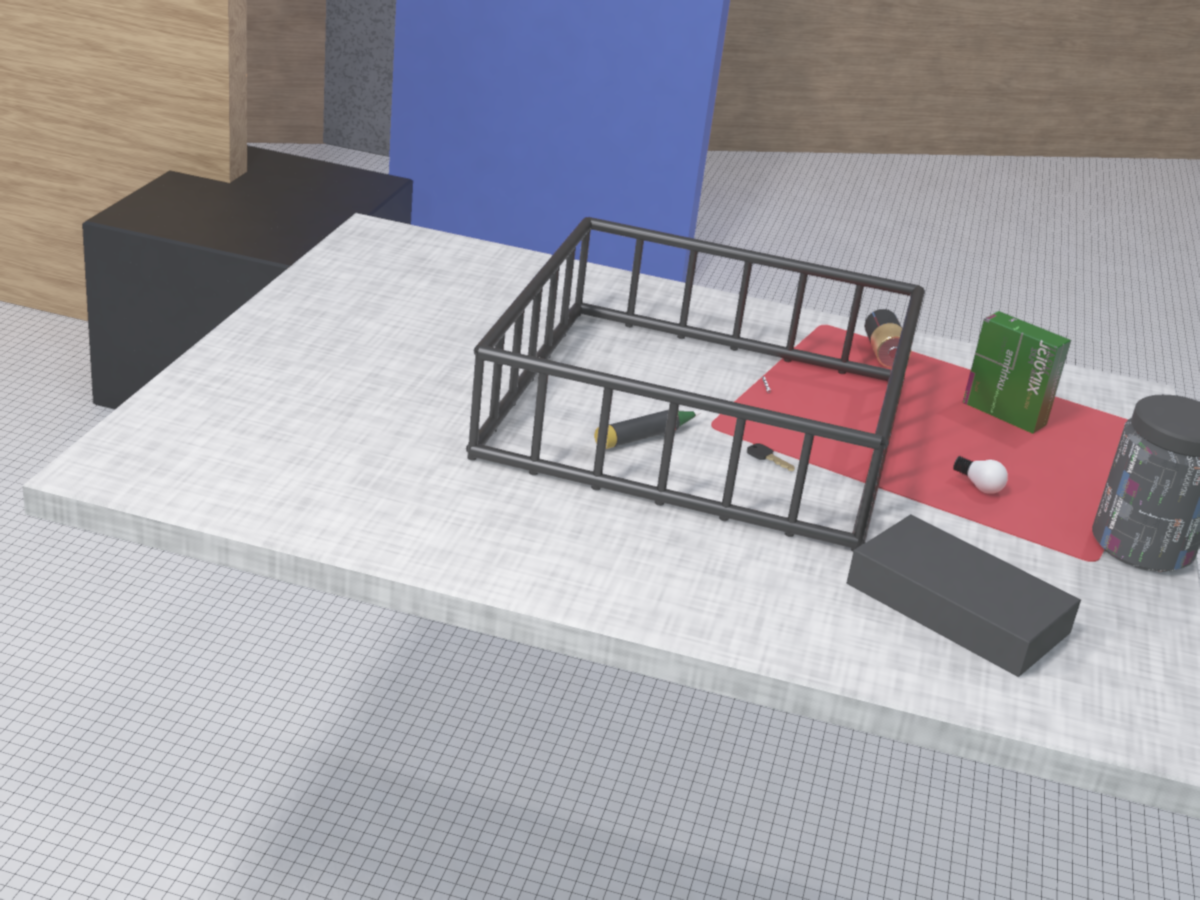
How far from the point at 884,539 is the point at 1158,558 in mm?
221

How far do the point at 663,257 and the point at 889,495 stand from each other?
1.89 meters

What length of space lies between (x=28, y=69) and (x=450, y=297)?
1.43 metres

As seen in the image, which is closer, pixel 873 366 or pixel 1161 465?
pixel 1161 465

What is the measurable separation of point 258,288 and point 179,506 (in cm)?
126.0

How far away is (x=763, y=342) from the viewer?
1.44 meters

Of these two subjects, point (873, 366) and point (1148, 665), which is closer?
point (1148, 665)

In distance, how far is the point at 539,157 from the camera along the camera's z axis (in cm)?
305.8

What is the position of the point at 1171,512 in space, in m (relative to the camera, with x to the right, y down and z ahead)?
(0.426, 0.047, 1.153)

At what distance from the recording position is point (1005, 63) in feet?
13.35

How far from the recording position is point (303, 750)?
186.5 centimetres

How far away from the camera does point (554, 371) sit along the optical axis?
1.16 m

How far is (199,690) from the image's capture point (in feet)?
6.36

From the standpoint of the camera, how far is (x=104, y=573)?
2.13 m

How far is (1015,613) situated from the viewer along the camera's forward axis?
41.90 inches

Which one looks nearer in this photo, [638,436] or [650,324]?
[638,436]

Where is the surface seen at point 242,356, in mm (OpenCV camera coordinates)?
(-307, -80, 1330)
